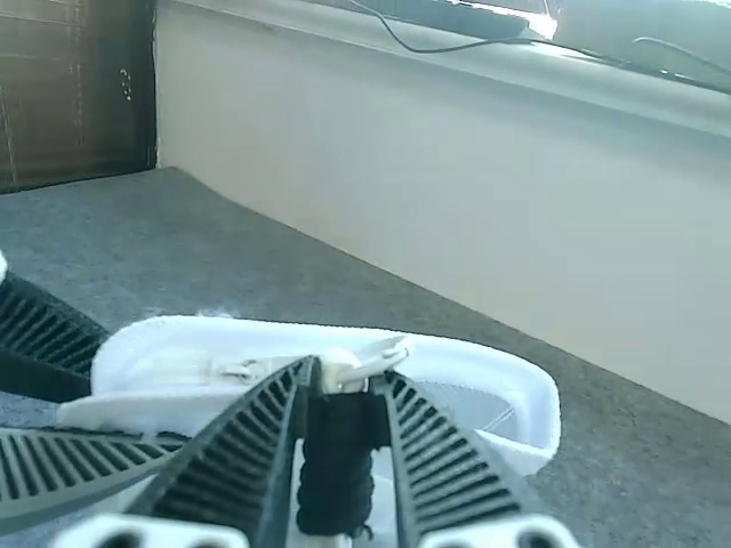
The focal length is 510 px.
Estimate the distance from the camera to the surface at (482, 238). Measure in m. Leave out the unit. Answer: 0.530
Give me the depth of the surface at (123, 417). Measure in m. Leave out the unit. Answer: 0.136
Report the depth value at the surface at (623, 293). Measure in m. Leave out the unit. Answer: 0.480
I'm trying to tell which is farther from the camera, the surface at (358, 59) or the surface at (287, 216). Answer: surface at (287, 216)
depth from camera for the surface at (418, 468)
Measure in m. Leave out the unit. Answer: 0.089
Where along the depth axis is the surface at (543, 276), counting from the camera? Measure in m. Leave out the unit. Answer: 0.513
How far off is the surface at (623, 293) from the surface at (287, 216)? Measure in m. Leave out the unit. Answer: 0.395
